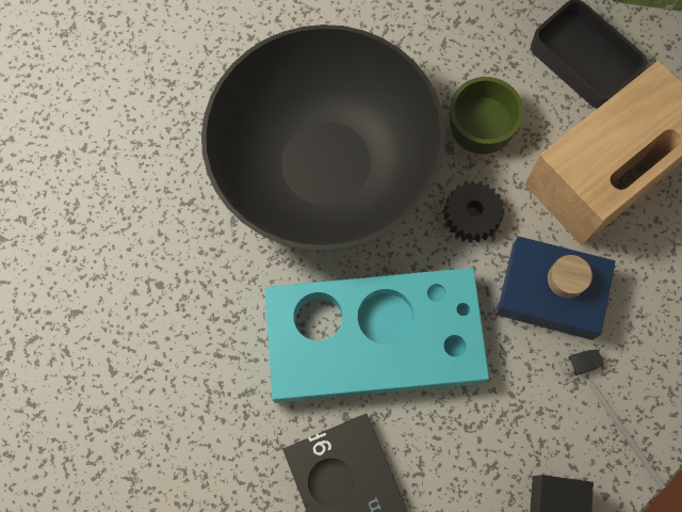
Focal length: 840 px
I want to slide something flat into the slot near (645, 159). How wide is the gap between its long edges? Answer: ~0.012 m
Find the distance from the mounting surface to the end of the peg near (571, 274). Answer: ~0.012 m
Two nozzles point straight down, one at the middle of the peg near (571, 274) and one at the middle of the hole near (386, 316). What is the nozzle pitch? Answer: ~0.117 m
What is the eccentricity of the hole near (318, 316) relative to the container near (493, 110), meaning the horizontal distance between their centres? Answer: ~0.178 m
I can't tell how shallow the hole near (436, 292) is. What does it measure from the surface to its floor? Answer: ~0.005 m
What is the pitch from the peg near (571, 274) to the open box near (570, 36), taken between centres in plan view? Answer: ~0.168 m
